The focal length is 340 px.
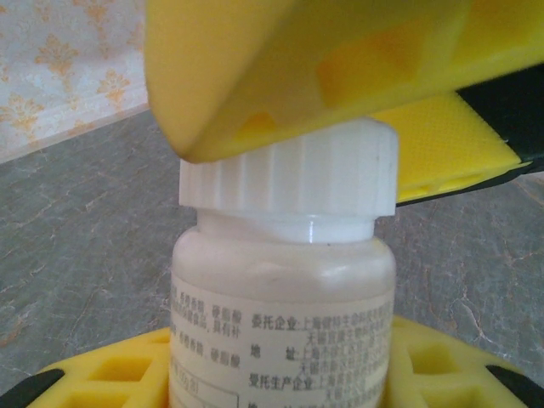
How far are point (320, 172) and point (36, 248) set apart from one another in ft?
1.220

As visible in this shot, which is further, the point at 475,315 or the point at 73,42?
the point at 73,42

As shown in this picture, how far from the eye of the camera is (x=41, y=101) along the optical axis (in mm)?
474

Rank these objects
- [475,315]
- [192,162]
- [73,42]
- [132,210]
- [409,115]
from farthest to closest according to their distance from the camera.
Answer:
1. [73,42]
2. [132,210]
3. [475,315]
4. [409,115]
5. [192,162]

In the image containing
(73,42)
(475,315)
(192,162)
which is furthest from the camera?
(73,42)

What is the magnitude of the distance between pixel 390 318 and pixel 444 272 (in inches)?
13.43

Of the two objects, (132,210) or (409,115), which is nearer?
(409,115)

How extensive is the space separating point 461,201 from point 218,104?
19.64 inches

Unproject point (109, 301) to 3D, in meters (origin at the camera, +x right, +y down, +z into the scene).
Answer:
(-0.141, 0.086, 0.295)

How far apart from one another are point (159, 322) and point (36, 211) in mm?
209

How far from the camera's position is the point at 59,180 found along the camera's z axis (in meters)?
0.414

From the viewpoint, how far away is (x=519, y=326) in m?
0.312

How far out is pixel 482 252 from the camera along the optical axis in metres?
0.383

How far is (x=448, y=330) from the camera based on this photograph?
0.993ft

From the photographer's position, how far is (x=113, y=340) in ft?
0.883

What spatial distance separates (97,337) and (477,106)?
298 millimetres

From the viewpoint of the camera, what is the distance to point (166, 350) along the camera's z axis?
69mm

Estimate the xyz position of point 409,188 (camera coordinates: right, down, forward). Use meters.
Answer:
(0.036, -0.004, 0.086)

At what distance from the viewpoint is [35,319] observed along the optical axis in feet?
0.907

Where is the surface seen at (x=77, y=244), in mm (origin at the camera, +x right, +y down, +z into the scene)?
(-195, 41, 340)

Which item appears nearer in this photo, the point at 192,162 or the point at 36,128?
the point at 192,162

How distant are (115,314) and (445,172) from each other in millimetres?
289

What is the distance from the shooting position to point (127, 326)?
279 mm
